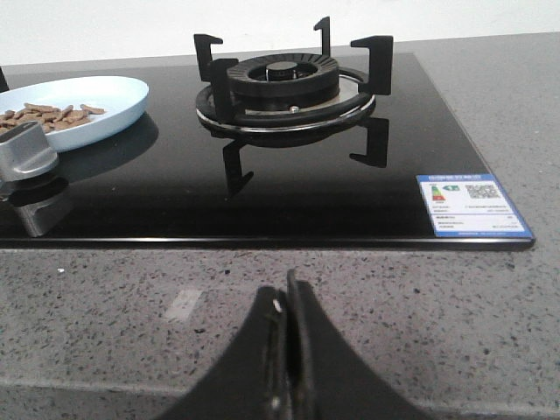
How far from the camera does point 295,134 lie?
0.357 metres

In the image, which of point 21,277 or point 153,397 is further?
point 21,277

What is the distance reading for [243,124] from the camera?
0.368 metres

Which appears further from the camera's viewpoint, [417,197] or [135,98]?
[135,98]

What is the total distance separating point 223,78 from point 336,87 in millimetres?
117

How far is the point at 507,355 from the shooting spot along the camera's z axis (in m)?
0.166

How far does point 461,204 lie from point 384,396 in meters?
0.202

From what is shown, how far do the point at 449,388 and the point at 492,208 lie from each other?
118 mm

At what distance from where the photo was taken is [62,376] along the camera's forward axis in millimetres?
173

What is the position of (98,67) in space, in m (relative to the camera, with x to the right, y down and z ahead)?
(-0.278, -0.205, 0.675)

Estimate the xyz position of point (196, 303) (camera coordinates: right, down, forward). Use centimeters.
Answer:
(-3.8, 4.8, 20.2)

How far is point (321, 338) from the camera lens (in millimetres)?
84

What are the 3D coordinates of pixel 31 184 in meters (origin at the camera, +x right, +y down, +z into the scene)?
(-0.172, -0.011, 0.304)

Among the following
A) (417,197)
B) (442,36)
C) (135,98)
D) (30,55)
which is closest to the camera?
(417,197)

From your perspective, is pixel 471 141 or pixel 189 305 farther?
pixel 471 141

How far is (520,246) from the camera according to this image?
215 mm

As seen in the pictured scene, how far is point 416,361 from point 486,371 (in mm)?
25

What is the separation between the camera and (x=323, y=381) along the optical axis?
0.070 m

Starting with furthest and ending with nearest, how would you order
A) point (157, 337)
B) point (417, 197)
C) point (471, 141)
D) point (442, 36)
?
point (442, 36) > point (471, 141) > point (417, 197) > point (157, 337)

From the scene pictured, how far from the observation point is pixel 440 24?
25.49 inches

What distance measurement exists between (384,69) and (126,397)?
315 millimetres

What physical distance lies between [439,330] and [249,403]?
13.6cm

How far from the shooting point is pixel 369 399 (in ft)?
0.213
